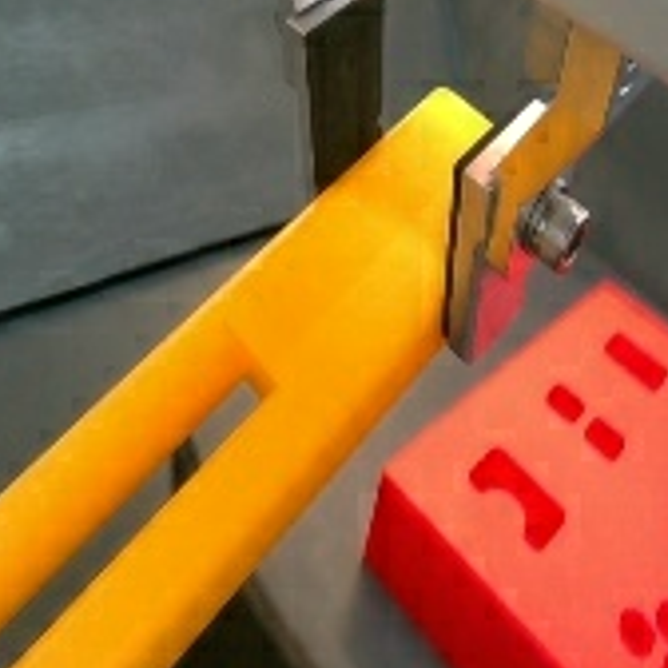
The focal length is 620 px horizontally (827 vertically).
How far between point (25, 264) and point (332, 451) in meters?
0.31

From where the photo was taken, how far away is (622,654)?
23.5cm

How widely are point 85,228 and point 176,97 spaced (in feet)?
0.32

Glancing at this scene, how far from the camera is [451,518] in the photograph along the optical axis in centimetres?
26.4

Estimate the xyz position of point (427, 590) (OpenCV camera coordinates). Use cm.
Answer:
(4.2, 8.7, 27.3)

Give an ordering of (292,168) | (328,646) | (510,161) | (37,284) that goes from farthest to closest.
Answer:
(292,168), (37,284), (328,646), (510,161)

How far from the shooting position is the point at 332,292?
0.13m

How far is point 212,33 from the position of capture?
0.46m

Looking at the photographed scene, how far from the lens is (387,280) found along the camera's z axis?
0.13 meters

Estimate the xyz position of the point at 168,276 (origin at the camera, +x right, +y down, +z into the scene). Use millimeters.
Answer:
(-108, -28, 419)

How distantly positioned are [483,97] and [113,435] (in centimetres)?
54.9

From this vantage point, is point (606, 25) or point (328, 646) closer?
point (606, 25)

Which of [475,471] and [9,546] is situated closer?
[9,546]

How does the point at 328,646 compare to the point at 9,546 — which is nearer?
the point at 9,546

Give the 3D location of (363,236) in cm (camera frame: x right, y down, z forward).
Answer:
(0.7, -1.6, 13.6)

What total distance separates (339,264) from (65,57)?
0.34 m

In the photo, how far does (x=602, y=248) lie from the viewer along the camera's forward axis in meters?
0.53

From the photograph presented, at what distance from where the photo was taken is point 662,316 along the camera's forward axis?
0.49m

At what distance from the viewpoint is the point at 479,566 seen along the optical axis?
0.25 meters

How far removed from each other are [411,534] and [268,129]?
0.940 feet

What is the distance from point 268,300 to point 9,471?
232mm

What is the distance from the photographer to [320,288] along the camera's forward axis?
131mm

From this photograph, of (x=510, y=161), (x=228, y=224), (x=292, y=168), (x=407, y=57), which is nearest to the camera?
(x=510, y=161)
